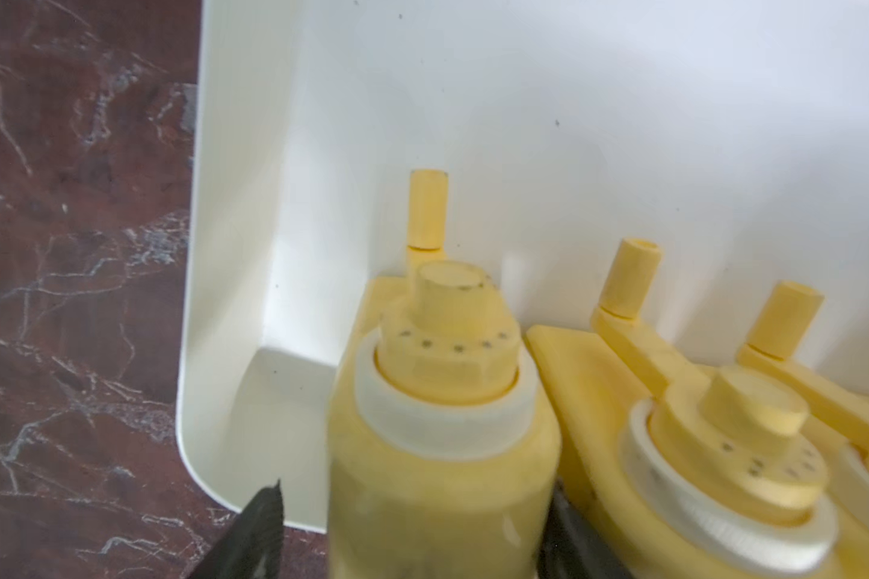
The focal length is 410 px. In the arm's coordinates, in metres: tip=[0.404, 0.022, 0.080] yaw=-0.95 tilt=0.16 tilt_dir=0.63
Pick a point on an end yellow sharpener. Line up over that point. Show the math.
End yellow sharpener: at (441, 475)
Spot straight below the gripper: (405, 502)
Error right in the image ≈ 0.005 m
Error up in the image ≈ 0.028 m
Image right, in the arm's axes = (cos(yaw), sin(yaw)) = (cos(-0.95), sin(-0.95)) = (0.582, -0.813)
Image up, in the arm's axes = (-sin(yaw), cos(yaw)) = (0.813, 0.582)
Move = error right × image right + error up × image up = 0.005 × (0.582, -0.813) + 0.028 × (0.813, 0.582) = (0.026, 0.012) m
Target = tip + move = (0.404, 0.022) + (0.026, 0.012) = (0.430, 0.034) m
Length of the move = √(0.026² + 0.012²) = 0.029 m
Lined up to begin with (within 0.02 m)? 0.029 ≥ 0.02, so no
